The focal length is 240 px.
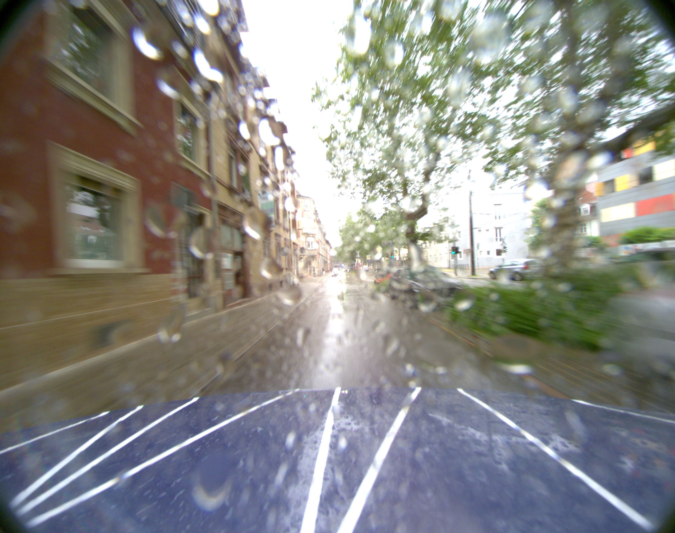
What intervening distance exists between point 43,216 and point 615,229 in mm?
37754

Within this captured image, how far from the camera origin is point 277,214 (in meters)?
17.6

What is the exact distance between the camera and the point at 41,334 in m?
3.43

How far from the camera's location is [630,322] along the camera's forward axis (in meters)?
3.84

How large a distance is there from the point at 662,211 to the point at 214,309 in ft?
113

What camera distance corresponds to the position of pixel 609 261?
72.7 feet

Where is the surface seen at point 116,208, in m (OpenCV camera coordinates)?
(-4.53, -1.23, 4.83)

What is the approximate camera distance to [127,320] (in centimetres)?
481

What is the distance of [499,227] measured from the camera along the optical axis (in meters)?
42.2

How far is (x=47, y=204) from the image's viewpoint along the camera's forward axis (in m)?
3.61

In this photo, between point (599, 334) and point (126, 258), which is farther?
point (126, 258)

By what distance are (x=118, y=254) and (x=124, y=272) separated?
391 mm

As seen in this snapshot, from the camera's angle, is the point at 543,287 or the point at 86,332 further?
the point at 543,287

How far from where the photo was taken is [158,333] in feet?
18.4

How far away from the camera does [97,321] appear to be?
425 centimetres

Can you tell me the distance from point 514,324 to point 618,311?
1693 mm

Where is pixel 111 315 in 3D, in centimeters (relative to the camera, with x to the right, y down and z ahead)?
(-434, 88, 453)

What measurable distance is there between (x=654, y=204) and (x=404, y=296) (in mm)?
28686

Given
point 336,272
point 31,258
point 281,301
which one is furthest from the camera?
point 336,272

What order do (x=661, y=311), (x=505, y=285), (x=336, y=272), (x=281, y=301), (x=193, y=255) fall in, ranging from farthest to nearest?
(x=336, y=272), (x=505, y=285), (x=281, y=301), (x=193, y=255), (x=661, y=311)

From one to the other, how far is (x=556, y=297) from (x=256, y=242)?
38.8 feet

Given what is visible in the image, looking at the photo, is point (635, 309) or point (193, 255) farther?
point (193, 255)

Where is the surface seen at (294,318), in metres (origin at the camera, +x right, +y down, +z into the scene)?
(-1.54, 1.73, 8.32)
